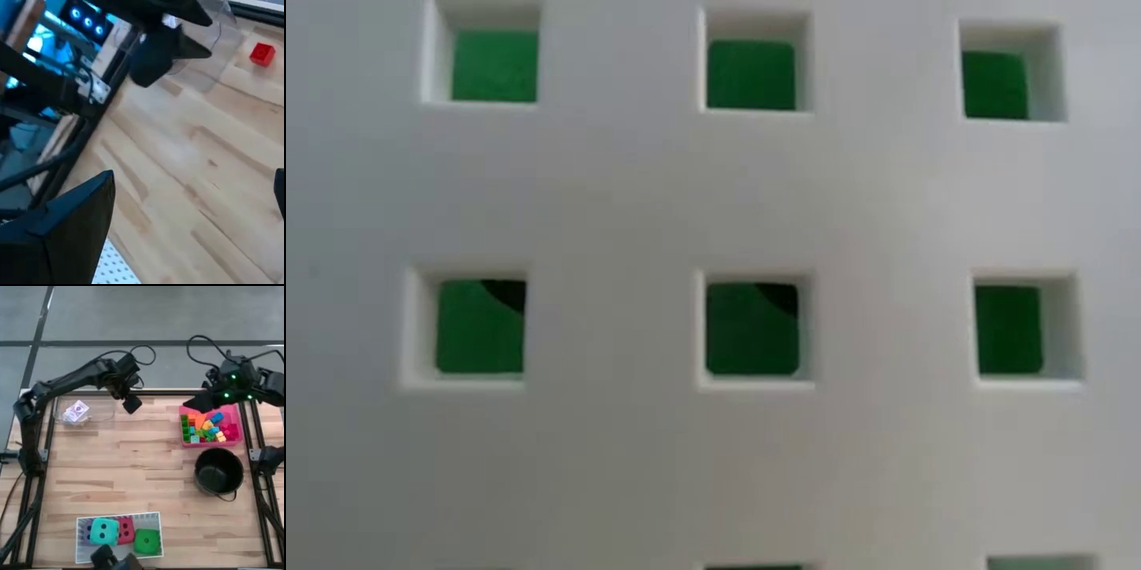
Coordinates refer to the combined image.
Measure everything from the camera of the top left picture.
Q1. Planning a pinch grasp on the red block at [262, 52]: how wide is it (meters)? Format: JSON
A1. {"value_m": 0.039}

Q2. What's the z-distance of the red block at [262, 52] from the camera (meters)? Format: JSON
A2. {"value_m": 0.452}

